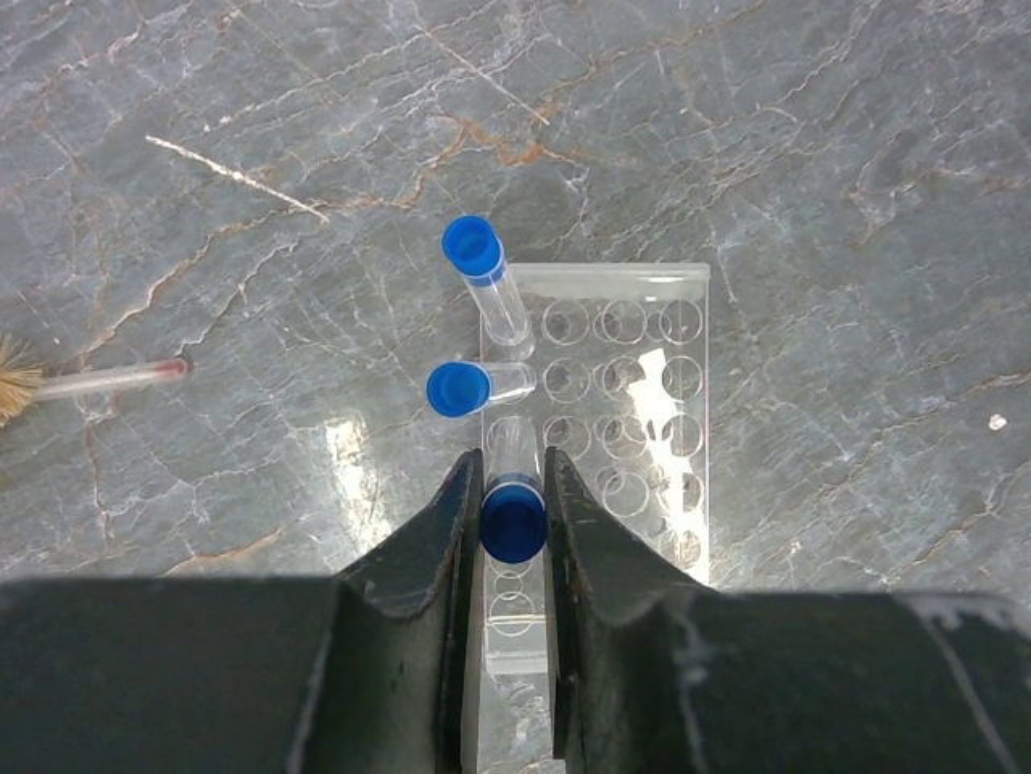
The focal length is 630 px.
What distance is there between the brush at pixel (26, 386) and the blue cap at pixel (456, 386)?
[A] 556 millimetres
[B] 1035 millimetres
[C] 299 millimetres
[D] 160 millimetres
D
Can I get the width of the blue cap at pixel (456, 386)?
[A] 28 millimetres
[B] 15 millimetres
B
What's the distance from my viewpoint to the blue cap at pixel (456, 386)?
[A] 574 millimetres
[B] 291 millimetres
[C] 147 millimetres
C
